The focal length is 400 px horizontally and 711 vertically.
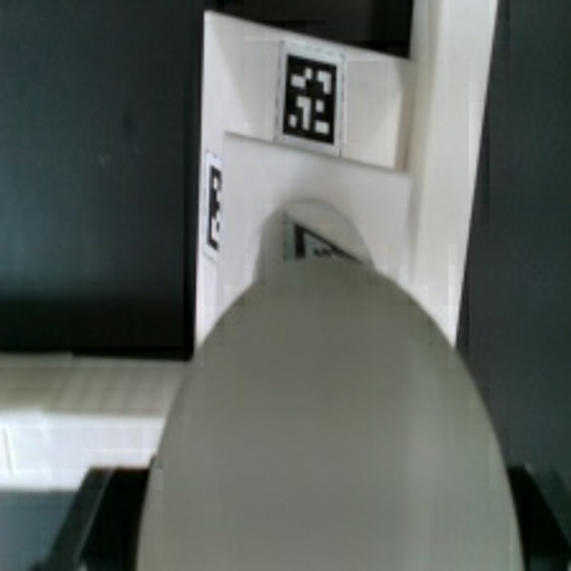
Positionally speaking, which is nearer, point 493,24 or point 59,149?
point 493,24

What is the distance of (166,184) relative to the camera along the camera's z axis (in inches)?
7.23

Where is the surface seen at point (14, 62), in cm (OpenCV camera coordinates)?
(-11.7, -5.2, 17.1)

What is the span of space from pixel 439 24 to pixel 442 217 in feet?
0.136

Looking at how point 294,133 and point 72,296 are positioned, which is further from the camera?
point 72,296

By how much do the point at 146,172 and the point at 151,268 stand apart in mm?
26

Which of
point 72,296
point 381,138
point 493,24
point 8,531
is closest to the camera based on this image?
point 493,24

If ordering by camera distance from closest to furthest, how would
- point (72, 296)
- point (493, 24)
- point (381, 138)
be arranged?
1. point (493, 24)
2. point (381, 138)
3. point (72, 296)

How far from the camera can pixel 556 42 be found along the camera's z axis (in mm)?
179

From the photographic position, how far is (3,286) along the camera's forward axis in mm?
189

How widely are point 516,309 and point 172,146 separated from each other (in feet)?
0.568

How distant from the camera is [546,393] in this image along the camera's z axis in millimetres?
213

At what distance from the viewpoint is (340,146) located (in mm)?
165

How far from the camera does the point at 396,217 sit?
127 millimetres

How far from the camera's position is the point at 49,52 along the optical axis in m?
0.171

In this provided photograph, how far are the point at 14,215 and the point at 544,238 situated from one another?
0.249m

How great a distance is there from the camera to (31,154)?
0.586ft

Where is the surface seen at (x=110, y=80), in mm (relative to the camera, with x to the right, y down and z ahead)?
(-77, -49, 174)

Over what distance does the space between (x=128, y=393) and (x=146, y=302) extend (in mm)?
26

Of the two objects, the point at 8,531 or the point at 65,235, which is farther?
the point at 8,531

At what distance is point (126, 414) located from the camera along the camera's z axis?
7.00 inches

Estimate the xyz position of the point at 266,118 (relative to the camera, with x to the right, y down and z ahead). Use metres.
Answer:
(-0.009, -0.037, 0.163)

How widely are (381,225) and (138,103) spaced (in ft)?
0.367
